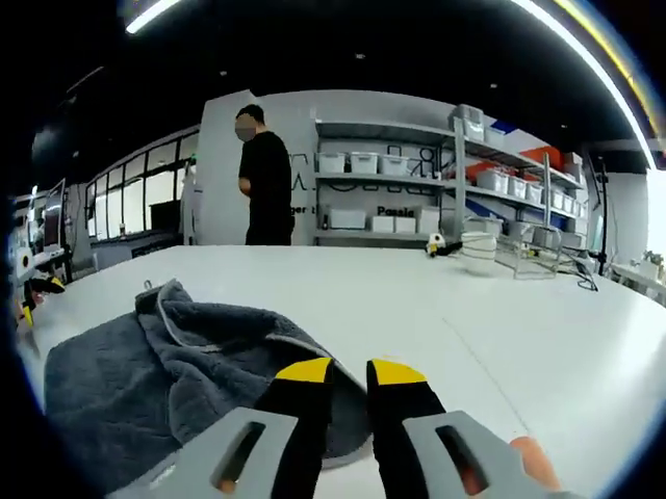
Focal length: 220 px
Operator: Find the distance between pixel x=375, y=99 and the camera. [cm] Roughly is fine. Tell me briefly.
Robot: Depth: 232 cm.
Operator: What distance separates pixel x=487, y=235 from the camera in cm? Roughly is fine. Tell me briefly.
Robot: Roughly 57 cm from the viewpoint.
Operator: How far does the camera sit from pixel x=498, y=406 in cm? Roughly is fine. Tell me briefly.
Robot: About 14 cm from the camera.
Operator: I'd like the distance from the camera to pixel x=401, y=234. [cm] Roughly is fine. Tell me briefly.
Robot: Somewhere near 222 cm.
